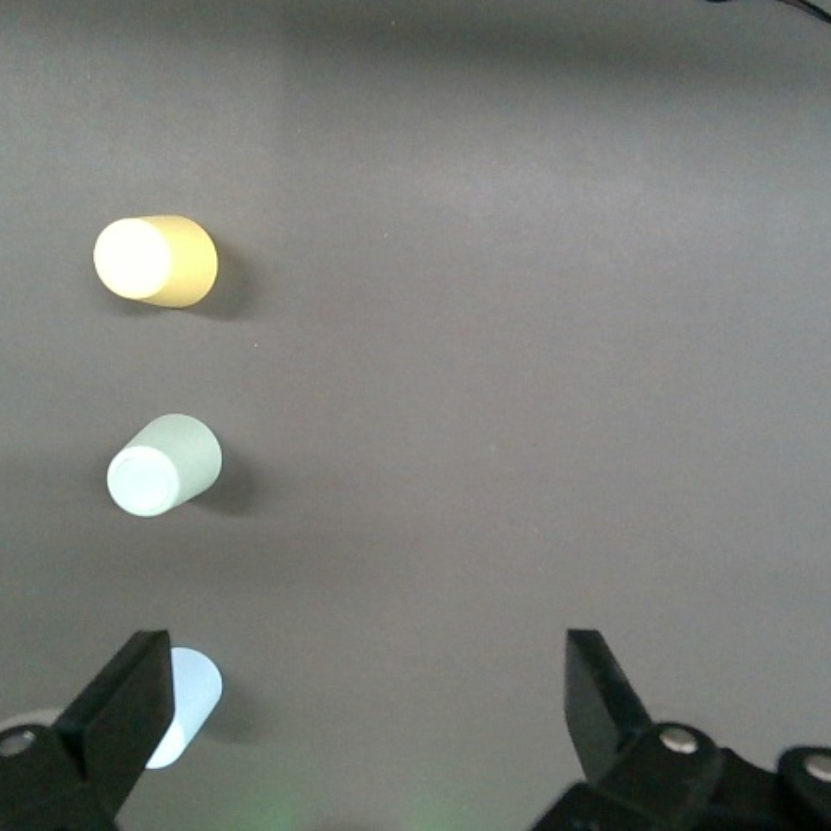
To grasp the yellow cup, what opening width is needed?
0.063 m
